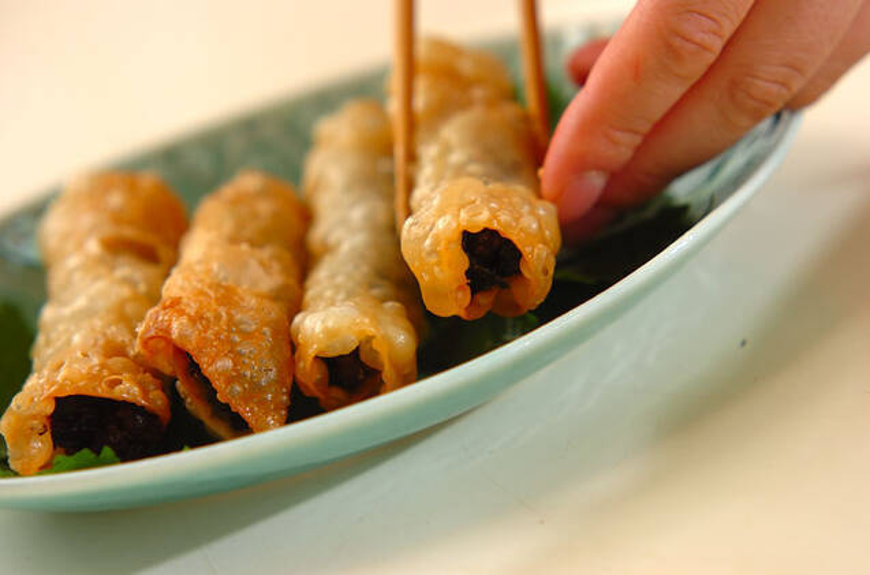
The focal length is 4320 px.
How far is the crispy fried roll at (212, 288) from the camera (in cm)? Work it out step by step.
Opposite edges: (250, 170), (222, 438)
Real size ≈ 4.9 cm
Size in the image = sqrt((250 - 222)^2 + (438 - 170)^2) = 269 px
Distance = focal length * real size / size in the image = 4320 * 4.9 / 269 = 78.7 cm
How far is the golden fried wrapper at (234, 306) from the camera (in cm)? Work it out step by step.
Opposite edges: (250, 171), (222, 439)
Real size ≈ 4.9 cm
Size in the image = sqrt((250 - 222)^2 + (439 - 171)^2) = 269 px
Distance = focal length * real size / size in the image = 4320 * 4.9 / 269 = 78.7 cm
